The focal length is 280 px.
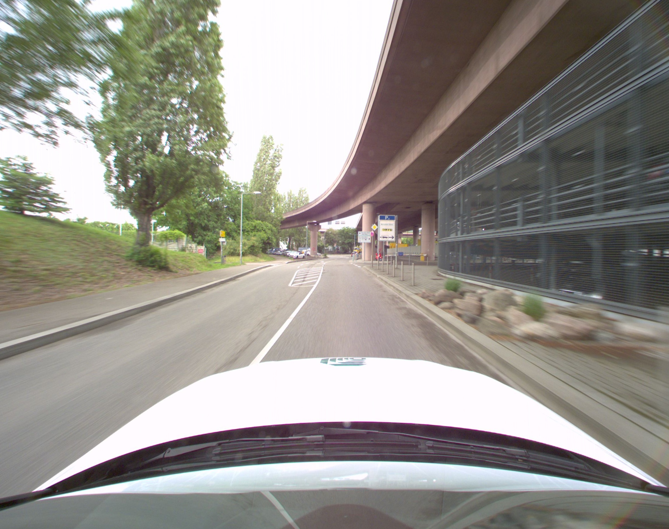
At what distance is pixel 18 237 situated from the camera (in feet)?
39.9

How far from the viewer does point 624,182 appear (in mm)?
5420

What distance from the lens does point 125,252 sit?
17490 millimetres

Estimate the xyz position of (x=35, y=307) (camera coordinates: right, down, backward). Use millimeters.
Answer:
(-7931, 1100, -7676)

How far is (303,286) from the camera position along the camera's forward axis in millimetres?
12920

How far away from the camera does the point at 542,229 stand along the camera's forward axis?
25.5ft

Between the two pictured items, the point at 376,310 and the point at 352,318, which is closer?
the point at 352,318

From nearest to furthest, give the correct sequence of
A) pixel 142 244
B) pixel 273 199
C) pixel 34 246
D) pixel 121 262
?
pixel 34 246 < pixel 121 262 < pixel 142 244 < pixel 273 199

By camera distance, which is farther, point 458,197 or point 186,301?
point 458,197

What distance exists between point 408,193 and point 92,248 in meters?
32.3

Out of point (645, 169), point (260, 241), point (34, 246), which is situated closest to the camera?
point (645, 169)

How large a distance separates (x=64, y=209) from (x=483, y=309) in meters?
20.8

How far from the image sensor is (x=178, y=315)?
7.18 metres

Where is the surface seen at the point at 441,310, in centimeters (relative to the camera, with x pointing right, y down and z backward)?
(247, 103, -642)

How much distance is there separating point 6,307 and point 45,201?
10.6 m

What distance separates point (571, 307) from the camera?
217 inches

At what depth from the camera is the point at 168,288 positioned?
11444 millimetres

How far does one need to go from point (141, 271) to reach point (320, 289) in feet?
36.5

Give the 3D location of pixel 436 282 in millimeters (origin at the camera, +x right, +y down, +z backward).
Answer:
(4511, 779, -12306)

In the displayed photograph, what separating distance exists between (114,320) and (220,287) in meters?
6.31

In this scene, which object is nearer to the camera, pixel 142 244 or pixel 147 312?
pixel 147 312

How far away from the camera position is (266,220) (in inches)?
2117

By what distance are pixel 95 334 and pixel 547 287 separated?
10.9 metres
